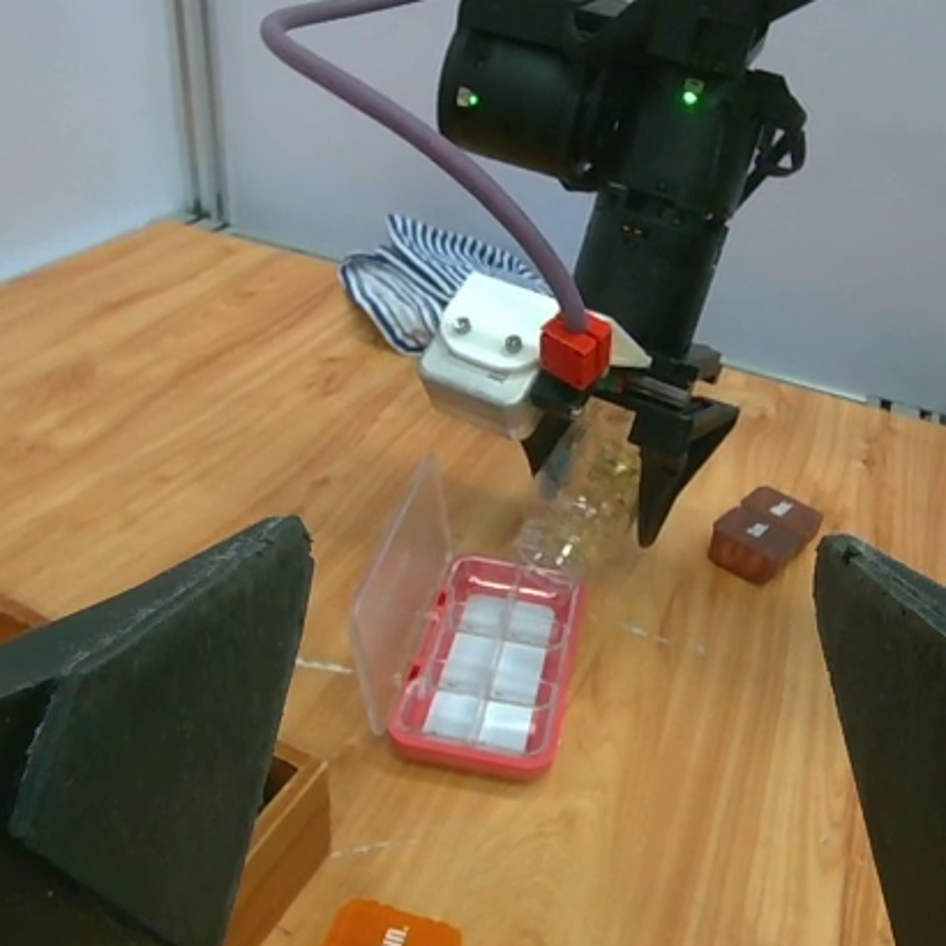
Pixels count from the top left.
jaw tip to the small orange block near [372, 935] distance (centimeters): 18.8
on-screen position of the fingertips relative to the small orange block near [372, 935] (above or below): above
